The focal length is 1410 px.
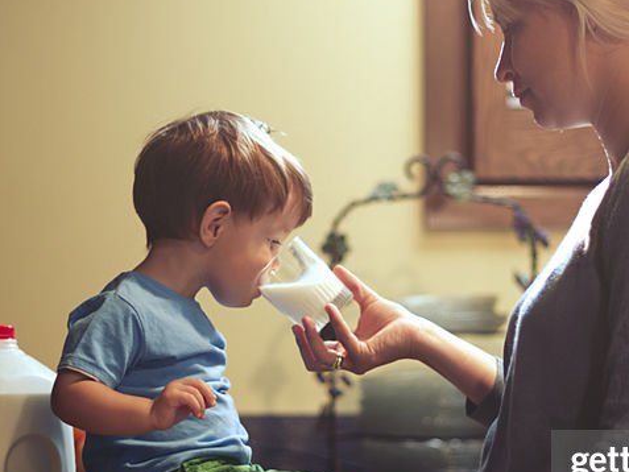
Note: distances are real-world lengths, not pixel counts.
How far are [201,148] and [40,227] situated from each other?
0.97 meters

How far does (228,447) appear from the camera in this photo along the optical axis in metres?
1.40

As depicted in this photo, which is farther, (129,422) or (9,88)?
(9,88)

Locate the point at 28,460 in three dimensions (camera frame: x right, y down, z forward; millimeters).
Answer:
(-286, 226, 1424)

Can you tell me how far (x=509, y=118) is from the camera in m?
2.37

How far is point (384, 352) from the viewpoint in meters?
1.42

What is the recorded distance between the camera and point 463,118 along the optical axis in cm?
239

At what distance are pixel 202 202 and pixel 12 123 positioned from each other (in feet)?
3.34

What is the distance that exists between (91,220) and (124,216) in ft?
0.18

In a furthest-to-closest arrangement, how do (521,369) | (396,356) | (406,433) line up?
(406,433) > (396,356) > (521,369)

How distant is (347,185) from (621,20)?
122 cm

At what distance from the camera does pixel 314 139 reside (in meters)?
2.38

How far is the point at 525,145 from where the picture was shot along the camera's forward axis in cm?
238

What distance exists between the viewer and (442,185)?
229 cm

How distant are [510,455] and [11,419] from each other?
0.53m

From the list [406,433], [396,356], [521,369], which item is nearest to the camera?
[521,369]

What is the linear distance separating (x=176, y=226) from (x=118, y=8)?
3.34 ft

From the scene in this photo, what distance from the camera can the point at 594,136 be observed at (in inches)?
92.9

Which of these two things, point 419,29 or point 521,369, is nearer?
point 521,369

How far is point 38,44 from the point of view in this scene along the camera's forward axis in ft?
7.85

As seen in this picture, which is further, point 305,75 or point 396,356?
point 305,75

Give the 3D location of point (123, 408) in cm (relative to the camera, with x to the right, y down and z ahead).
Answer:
(-17, 16, 130)

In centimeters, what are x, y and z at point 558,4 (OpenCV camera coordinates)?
(21, -20, 121)
